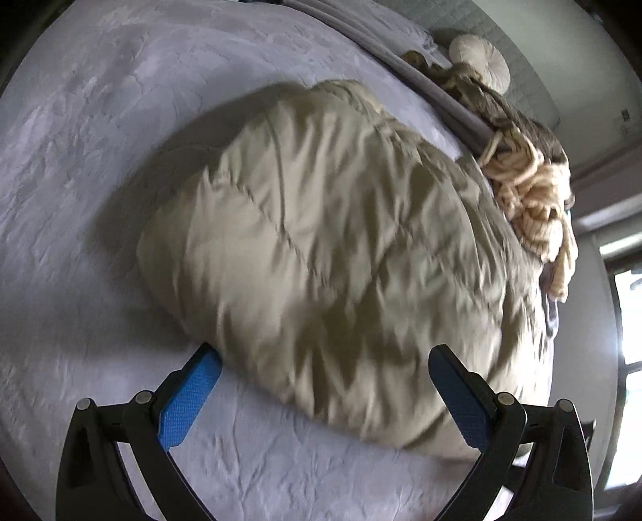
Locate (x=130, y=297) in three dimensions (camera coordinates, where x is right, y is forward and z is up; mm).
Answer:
(-99, 99, -12)

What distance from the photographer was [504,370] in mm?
136

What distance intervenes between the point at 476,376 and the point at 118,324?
0.16 meters

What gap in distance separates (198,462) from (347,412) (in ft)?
0.28

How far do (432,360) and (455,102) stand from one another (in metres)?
0.51

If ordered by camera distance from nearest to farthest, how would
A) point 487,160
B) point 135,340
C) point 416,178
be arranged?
point 135,340, point 416,178, point 487,160

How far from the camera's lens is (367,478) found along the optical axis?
0.461 ft

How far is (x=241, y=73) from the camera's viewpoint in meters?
0.16

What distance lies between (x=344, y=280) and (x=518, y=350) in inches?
6.21

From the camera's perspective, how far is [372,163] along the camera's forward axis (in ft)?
0.46

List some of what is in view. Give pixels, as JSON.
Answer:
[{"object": "bed", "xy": [80, 160]}]

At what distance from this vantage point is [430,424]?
122 mm

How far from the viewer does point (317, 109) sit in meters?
0.13

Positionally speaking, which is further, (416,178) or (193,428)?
(416,178)

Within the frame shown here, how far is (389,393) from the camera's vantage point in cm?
11.3

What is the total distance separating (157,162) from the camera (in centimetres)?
11.7

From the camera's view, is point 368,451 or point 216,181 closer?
point 216,181

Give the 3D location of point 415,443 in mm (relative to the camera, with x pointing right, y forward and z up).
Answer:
(60, 126, -111)
